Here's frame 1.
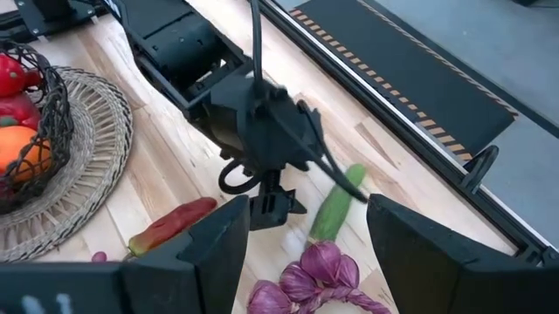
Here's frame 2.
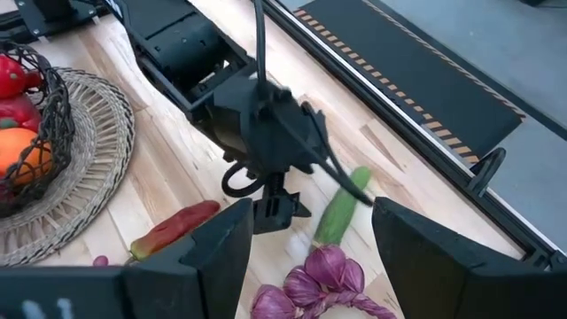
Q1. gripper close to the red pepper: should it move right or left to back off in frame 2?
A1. right

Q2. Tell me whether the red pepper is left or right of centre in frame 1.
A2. left

